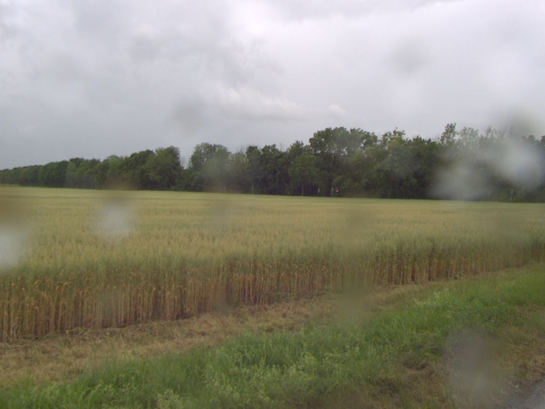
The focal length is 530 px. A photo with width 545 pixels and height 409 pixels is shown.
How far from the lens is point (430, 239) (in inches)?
477

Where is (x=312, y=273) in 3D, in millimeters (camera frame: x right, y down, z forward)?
(722, 1204, 9700)

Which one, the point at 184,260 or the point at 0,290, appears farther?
the point at 184,260

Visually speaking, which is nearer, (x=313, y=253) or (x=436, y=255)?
(x=313, y=253)

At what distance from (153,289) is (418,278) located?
631 centimetres

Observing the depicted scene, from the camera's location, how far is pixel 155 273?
7.98 metres

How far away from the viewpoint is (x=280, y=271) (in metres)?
9.31

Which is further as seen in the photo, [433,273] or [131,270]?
[433,273]

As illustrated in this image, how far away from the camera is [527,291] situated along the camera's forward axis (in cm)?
875

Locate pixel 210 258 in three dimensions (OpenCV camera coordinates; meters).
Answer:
(-0.95, 0.80, 8.00)

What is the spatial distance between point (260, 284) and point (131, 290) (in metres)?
2.38

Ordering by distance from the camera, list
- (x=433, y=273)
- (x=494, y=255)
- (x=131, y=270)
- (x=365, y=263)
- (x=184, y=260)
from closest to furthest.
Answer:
(x=131, y=270), (x=184, y=260), (x=365, y=263), (x=433, y=273), (x=494, y=255)

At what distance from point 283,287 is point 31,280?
4.41m

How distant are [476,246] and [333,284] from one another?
5441mm

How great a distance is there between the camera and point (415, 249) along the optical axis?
1139 centimetres

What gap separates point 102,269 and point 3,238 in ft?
9.80

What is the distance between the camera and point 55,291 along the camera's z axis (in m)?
6.71

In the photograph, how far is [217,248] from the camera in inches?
348

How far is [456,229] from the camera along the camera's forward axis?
14.9m

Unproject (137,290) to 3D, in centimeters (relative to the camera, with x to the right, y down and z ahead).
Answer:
(-194, 118, 745)

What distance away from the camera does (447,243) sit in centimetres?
1237

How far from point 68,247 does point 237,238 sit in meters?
3.67

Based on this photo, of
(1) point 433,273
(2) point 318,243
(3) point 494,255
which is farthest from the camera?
(3) point 494,255
